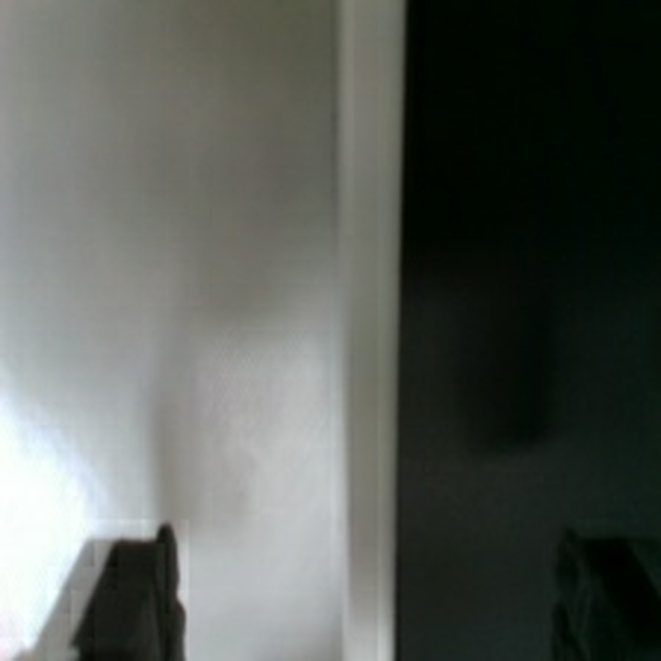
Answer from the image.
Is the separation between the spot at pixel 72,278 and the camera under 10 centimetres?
Yes.
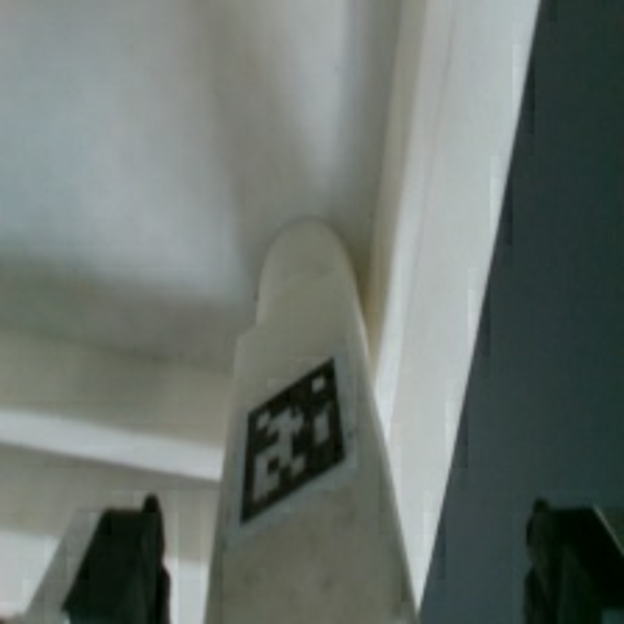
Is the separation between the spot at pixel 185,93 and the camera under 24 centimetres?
Yes.
